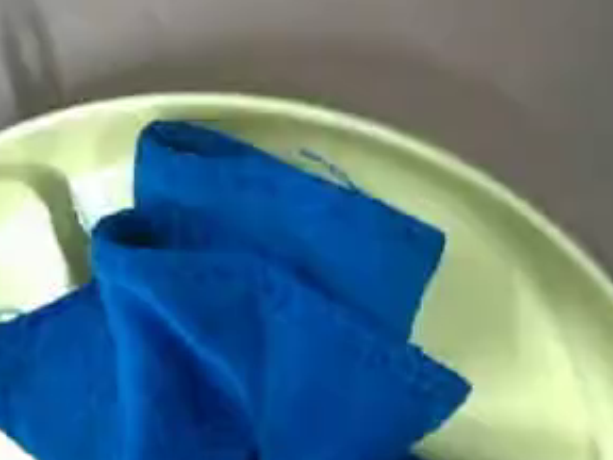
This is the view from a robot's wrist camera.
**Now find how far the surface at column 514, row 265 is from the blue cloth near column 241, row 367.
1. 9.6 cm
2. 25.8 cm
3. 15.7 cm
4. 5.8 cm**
4

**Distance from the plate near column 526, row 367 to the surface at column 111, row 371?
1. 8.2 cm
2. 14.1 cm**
1

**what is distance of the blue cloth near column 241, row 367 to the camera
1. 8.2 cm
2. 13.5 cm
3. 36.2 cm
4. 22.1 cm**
2

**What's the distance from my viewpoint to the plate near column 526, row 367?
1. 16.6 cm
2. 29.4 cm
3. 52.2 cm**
1

